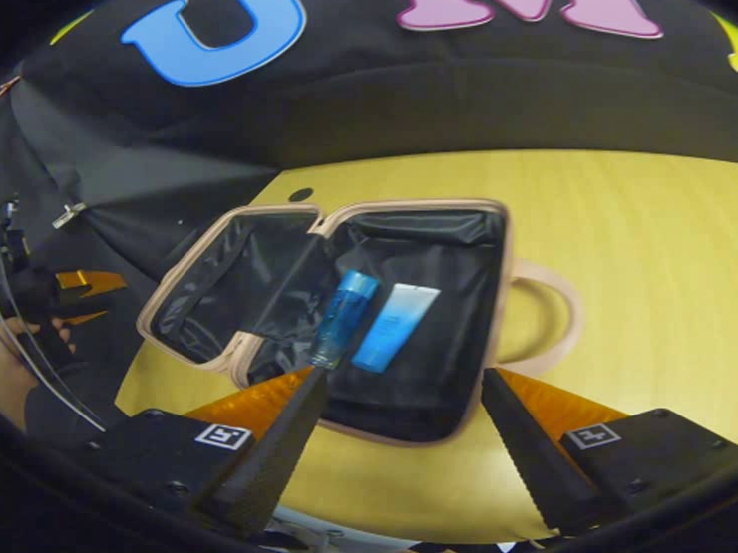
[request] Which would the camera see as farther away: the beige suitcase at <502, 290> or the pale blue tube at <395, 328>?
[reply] pale blue tube
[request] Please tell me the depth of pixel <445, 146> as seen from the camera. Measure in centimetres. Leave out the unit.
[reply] 50.1
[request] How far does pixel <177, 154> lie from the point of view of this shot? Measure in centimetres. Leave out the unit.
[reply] 49.7
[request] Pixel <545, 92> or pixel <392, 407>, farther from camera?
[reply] pixel <545, 92>
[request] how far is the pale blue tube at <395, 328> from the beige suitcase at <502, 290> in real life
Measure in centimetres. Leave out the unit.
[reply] 10.8
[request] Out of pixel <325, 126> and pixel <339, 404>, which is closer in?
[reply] pixel <339, 404>
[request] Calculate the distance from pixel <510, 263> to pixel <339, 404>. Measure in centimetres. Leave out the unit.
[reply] 21.5
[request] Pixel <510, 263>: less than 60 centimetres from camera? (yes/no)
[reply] Yes.
